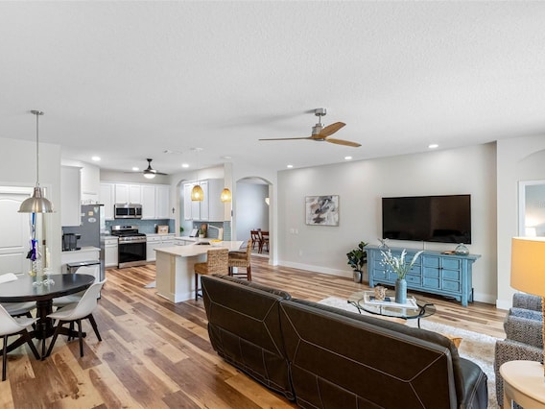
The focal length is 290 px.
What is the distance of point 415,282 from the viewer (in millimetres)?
5344

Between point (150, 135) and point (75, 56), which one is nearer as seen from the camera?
point (75, 56)

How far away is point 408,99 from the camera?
301 centimetres

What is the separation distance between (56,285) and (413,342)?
11.9ft

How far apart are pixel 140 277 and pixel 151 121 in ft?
14.2

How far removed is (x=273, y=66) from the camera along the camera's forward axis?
2281 millimetres

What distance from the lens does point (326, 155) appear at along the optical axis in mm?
5987

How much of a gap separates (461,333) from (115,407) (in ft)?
13.0

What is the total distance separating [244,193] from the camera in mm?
11192

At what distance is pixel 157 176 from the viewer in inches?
356

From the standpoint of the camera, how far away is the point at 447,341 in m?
1.59

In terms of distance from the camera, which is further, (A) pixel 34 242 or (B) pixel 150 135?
(B) pixel 150 135

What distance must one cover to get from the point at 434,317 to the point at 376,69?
371cm

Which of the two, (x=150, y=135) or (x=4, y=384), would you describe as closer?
(x=4, y=384)

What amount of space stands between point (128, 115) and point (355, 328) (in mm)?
3271

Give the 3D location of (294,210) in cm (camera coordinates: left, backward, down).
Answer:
(-58, -802, 17)

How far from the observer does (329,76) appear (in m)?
2.46

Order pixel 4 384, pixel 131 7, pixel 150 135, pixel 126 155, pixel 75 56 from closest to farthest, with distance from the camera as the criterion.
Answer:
1. pixel 131 7
2. pixel 75 56
3. pixel 4 384
4. pixel 150 135
5. pixel 126 155

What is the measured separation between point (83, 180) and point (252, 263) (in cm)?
501

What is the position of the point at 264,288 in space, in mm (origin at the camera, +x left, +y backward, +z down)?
(76, -2571, 745)

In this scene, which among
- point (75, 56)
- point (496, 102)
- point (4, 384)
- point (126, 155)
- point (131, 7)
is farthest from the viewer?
point (126, 155)

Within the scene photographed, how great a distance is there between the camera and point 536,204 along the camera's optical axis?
15.7 feet

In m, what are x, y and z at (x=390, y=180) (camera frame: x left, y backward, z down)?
(-2.49, -6.20, -0.50)
